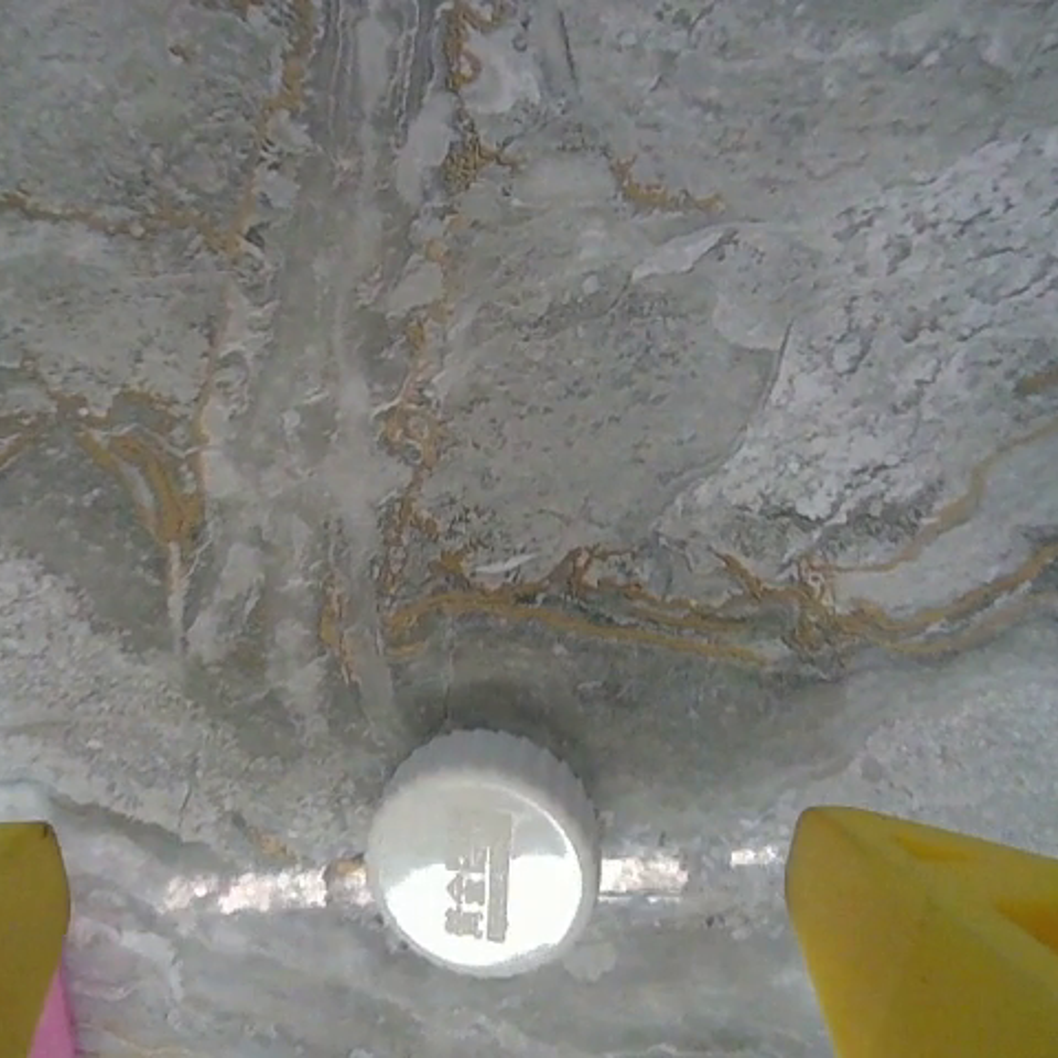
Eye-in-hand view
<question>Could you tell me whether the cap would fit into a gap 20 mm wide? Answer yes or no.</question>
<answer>no</answer>
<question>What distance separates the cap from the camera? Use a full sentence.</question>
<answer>Measured from the camera, the cap is 148 mm away.</answer>
